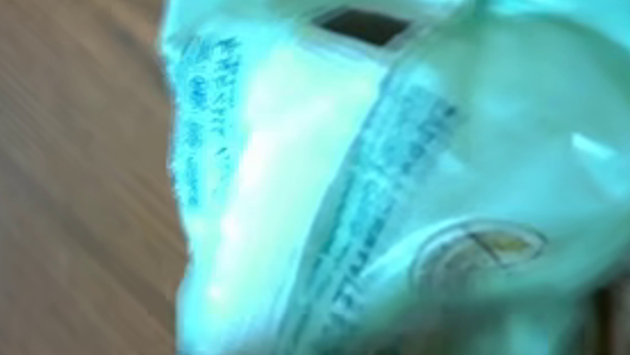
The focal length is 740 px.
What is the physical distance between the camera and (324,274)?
0.242 ft

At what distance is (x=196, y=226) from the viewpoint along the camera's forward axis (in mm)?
87

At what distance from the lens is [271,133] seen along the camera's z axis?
76mm

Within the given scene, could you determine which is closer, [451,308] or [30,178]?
[451,308]

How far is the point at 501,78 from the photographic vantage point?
0.069m

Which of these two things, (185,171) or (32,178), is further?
(32,178)

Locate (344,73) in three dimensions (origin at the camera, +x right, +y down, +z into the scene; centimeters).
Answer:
(0.3, -1.0, 7.0)

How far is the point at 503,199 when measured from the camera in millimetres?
70

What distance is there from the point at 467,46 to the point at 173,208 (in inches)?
4.69

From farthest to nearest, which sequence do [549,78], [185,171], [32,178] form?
1. [32,178]
2. [185,171]
3. [549,78]

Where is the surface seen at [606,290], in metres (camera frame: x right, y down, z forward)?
(0.041, 0.016, 0.100)

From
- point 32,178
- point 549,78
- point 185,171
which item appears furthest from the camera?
point 32,178

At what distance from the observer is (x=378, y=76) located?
68 mm

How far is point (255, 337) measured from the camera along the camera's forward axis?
0.257 ft

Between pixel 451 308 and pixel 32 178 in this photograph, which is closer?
pixel 451 308

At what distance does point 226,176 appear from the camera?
0.082m

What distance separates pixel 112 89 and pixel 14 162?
75mm

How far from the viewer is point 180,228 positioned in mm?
178

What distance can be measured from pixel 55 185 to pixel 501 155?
7.03 inches

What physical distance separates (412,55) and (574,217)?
22 millimetres

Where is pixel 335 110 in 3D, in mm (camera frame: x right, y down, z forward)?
(2, -6, 71)

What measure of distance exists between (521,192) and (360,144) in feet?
0.053

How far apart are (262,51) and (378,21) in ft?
0.042
